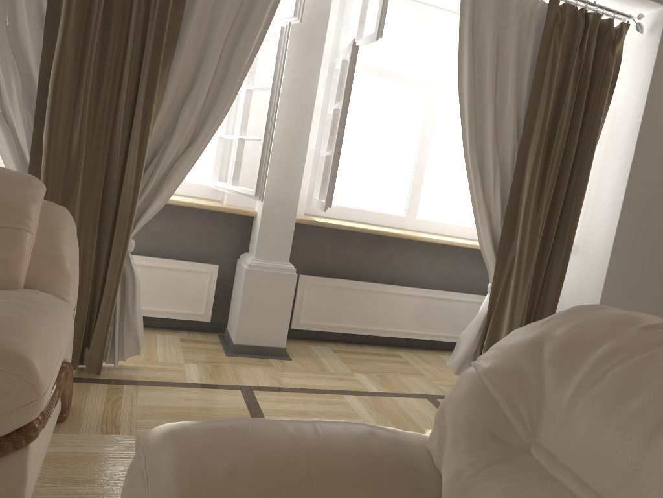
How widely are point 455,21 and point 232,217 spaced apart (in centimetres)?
200

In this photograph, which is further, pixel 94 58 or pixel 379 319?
pixel 379 319

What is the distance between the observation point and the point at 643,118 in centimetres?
323

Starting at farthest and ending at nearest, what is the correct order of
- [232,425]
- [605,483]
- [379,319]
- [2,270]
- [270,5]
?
[379,319] > [270,5] > [2,270] > [232,425] > [605,483]

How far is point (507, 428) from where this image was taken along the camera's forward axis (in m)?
1.00

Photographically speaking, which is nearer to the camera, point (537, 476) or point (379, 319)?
point (537, 476)

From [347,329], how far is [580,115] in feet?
6.20

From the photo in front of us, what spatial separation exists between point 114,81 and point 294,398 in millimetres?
1653

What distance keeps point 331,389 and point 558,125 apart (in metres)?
1.88

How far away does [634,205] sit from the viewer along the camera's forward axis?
10.9 feet

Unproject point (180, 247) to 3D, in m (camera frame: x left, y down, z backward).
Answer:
(0.91, -0.01, -3.45)

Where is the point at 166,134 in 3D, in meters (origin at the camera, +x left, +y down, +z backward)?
(0.77, -0.53, -2.68)

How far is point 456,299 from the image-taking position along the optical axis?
3.96m

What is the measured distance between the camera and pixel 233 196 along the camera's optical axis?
350 centimetres

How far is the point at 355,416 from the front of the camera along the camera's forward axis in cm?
266

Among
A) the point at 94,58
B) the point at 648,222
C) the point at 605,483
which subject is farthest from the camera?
the point at 648,222

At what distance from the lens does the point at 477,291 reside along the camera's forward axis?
414 centimetres

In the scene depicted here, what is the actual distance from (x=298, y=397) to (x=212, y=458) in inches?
71.6

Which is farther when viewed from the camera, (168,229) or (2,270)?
(168,229)

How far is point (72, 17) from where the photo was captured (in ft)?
7.71

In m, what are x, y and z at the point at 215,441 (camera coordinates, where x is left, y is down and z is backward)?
(0.21, 0.34, -1.03)

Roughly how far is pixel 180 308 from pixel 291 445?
8.19 feet

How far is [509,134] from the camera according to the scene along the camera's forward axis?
10.4 feet
